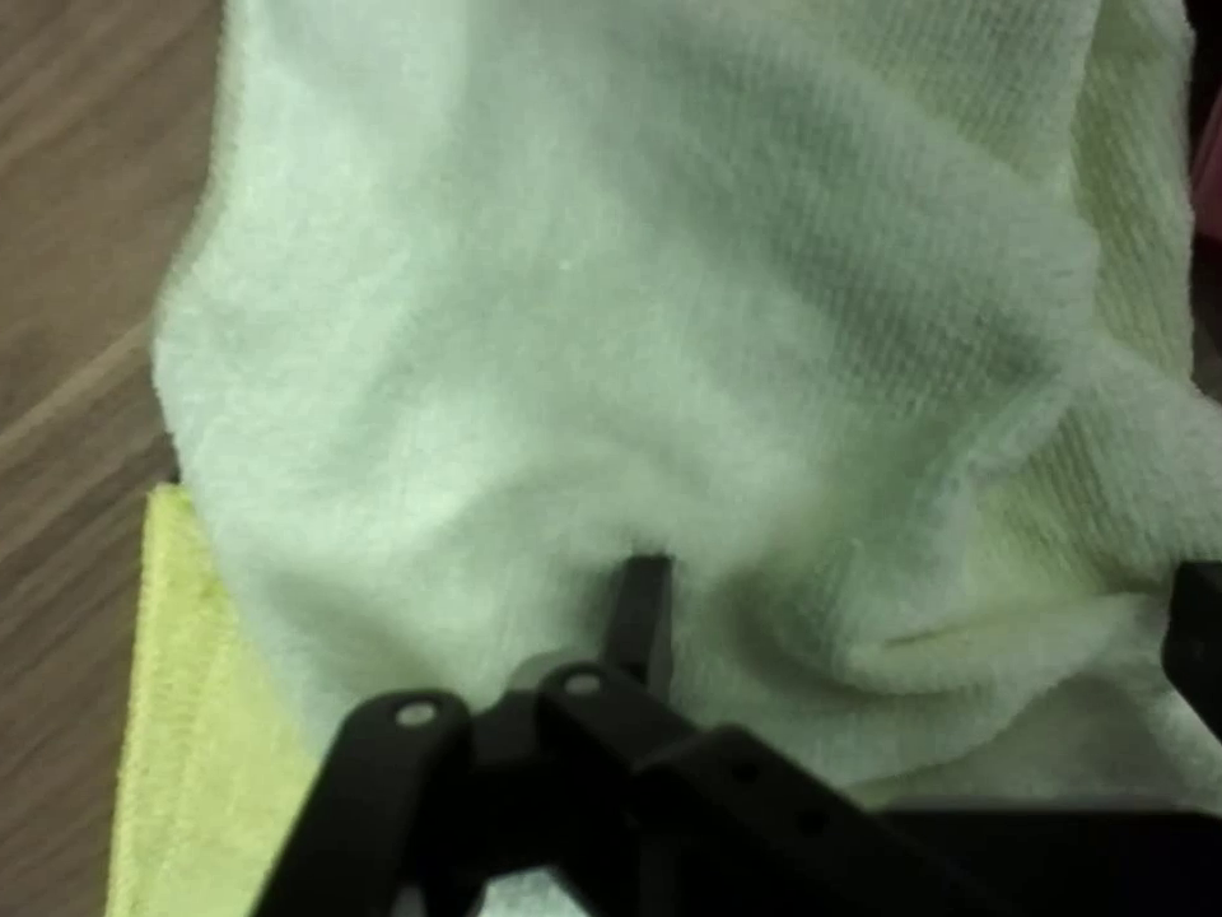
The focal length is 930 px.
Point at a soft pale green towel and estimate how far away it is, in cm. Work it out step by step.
Position in the image: (688, 278)
Endpoints: (166, 409), (1220, 409)
Span in the image = 1220 - 166 = 1054 px
Actual span ~ 17.9 cm
Distance = focal length * actual span / span in the image = 930 * 17.9 / 1054 = 15.8 cm
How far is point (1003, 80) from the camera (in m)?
0.148
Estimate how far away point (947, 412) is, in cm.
14.6
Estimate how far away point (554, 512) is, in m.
0.154
